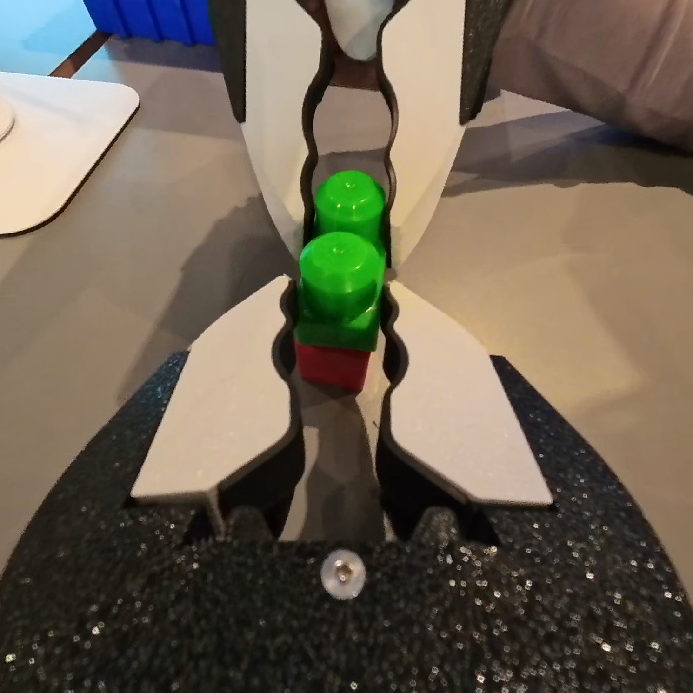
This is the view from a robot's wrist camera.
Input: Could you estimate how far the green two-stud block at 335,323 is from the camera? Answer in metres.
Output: 0.13 metres or so.
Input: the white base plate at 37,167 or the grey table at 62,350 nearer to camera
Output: That would be the grey table.
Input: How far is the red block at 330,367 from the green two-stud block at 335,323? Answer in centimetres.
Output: Close to 4 centimetres.
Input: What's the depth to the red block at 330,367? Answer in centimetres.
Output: About 16 centimetres from the camera.
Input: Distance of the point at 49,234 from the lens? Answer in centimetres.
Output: Close to 22 centimetres.
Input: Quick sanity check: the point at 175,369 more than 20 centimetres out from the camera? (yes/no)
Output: No.
